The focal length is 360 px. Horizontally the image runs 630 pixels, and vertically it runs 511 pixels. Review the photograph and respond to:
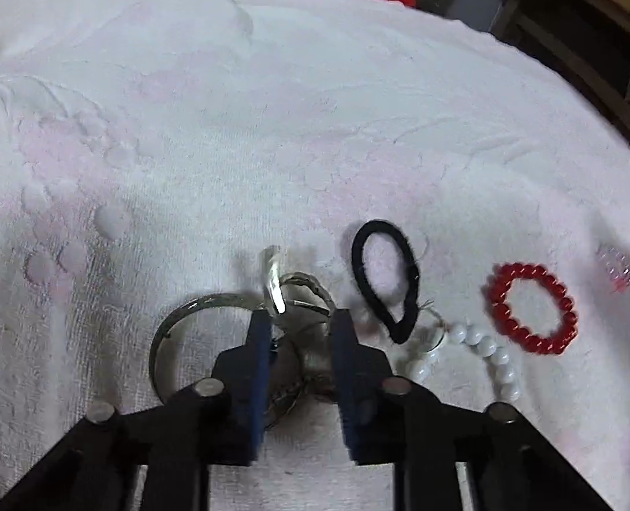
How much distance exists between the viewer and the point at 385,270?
16.5 cm

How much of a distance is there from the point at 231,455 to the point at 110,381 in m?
0.075

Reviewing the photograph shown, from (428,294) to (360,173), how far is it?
76mm

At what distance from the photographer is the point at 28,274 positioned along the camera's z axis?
0.401 ft

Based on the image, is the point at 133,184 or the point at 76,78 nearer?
the point at 133,184

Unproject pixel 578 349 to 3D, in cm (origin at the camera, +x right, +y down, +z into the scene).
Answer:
(15.7, 5.9, 16.2)

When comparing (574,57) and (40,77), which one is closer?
(40,77)

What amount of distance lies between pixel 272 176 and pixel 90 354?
4.81 inches

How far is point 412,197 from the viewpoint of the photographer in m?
0.191

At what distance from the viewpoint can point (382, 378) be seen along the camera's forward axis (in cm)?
8.8

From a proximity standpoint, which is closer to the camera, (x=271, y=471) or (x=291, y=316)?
(x=271, y=471)

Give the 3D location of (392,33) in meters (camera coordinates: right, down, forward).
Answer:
(0.095, -0.255, 0.346)

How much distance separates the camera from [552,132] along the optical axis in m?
0.308

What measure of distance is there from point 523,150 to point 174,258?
11.04 inches

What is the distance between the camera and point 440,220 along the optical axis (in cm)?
18.7

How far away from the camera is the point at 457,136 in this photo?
237mm

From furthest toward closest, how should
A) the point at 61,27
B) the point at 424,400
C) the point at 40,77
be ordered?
the point at 61,27 → the point at 40,77 → the point at 424,400

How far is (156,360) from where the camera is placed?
0.406 feet

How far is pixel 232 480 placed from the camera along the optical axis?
0.106 meters

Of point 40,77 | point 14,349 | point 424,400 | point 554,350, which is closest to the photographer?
point 424,400

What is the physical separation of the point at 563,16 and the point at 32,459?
125.9 centimetres

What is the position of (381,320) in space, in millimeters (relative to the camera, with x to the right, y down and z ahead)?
(29, 29, 150)

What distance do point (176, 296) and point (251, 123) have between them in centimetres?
11.4
